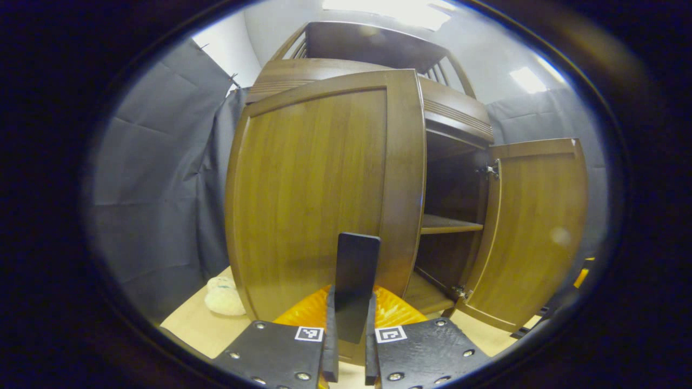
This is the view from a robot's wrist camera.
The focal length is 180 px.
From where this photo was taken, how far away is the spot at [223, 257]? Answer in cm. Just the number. 74.7
